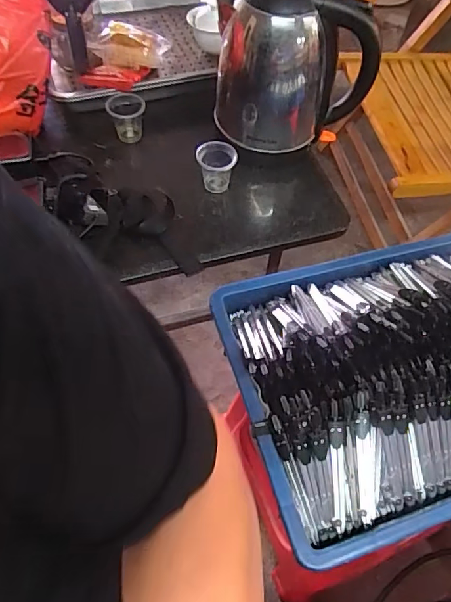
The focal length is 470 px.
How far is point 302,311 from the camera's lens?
0.50 metres

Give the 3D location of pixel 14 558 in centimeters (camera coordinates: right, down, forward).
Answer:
(-8.6, 10.6, 20.0)

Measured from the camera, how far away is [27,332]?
0.16m

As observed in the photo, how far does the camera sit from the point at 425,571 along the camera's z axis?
86.6 cm

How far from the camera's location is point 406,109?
1.08m

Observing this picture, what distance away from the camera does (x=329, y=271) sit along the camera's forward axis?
53.9 cm

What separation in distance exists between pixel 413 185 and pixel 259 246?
20.09 inches

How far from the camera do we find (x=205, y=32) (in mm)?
705

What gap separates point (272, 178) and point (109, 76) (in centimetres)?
27.0

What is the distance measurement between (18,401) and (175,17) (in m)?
0.84

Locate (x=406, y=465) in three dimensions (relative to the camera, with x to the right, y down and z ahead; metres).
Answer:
(0.173, 0.154, 0.426)

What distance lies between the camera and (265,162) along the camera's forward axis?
668 millimetres

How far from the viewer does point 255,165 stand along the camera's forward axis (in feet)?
2.19

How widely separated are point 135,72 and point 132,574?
0.65m

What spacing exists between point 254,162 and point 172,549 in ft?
1.80

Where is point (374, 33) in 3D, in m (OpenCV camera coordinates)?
(0.179, -0.314, 0.534)

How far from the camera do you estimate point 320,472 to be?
410 mm

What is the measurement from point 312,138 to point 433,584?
823 millimetres
